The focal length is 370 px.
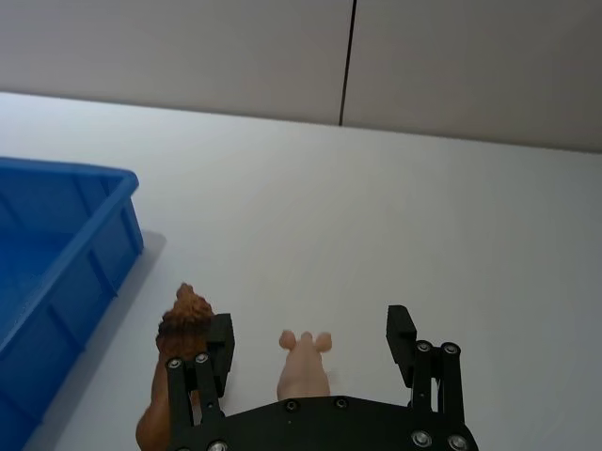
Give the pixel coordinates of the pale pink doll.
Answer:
(302,370)

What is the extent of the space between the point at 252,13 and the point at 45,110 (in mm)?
318

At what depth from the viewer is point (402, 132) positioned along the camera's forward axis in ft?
1.668

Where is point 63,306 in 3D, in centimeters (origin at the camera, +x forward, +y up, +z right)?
(22.1, -4.9, -14.2)

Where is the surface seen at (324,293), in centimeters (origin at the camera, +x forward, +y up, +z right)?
(29.6, -5.4, 2.0)

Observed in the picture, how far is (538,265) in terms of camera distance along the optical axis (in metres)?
0.325

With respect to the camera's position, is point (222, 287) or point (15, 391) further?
point (222, 287)

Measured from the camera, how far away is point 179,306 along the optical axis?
0.200 meters

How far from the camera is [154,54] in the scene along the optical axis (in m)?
0.488

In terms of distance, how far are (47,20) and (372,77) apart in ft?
1.388

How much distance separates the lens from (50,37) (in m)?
0.486

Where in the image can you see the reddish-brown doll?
(184, 314)

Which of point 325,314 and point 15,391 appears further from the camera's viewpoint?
point 325,314

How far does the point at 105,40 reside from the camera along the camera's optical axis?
1.581ft

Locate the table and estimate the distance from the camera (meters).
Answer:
(424,215), 0.372 meters

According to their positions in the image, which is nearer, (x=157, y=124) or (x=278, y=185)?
(x=278, y=185)

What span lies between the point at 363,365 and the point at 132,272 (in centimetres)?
19.7

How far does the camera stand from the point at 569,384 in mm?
245

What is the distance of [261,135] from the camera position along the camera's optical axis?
0.476m

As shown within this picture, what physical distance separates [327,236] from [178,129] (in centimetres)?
26.9
